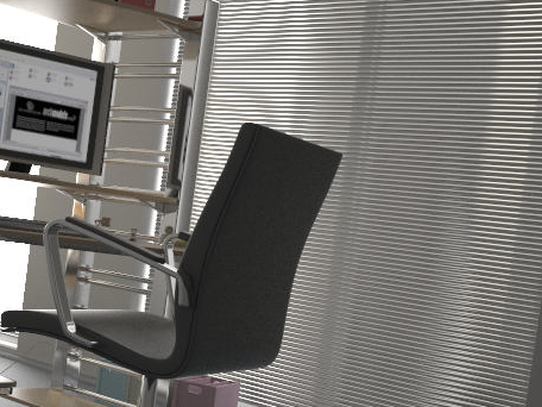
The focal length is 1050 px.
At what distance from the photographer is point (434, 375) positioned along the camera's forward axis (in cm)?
391

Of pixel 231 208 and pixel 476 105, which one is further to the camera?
pixel 476 105

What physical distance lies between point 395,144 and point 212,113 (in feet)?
3.24

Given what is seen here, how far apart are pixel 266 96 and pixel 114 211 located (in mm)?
975

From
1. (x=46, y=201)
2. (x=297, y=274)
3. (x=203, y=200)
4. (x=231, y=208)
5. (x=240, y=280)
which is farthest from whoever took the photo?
(x=46, y=201)

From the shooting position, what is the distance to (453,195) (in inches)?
156

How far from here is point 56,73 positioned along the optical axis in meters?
3.45

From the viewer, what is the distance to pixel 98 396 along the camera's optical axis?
3.74m

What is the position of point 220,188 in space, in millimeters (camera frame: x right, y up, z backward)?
(-112, 32, -2337)

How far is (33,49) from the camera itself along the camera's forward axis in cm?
341

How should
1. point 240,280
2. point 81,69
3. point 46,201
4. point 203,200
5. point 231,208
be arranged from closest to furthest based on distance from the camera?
point 231,208
point 240,280
point 81,69
point 203,200
point 46,201

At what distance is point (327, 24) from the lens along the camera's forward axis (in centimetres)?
441

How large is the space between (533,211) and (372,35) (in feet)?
3.30

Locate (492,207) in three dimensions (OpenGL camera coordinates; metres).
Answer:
(0.80, -0.02, -3.84)

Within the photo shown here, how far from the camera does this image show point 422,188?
4.04m

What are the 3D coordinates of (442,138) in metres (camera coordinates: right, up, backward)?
(0.64, 0.24, -4.01)

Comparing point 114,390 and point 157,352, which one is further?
point 114,390

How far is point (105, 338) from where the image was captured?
244 cm

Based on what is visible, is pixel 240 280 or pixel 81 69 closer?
pixel 240 280

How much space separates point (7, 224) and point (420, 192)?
5.85ft

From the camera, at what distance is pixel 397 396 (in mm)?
3994

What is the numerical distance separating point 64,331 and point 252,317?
463mm

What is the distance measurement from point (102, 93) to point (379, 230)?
123 cm
